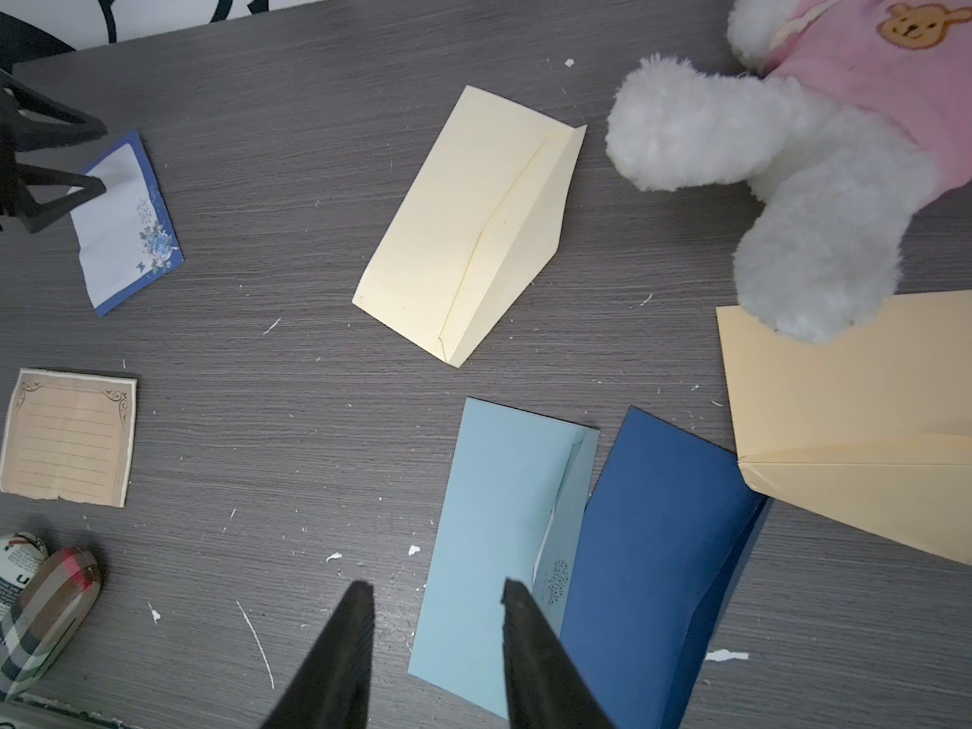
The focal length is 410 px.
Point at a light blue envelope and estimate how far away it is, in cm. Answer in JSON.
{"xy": [501, 505], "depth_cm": 33.2}
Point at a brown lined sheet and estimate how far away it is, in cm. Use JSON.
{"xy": [67, 435], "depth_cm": 45.0}
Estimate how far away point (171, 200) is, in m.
0.452
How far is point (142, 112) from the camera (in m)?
0.475
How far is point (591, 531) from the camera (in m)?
0.313
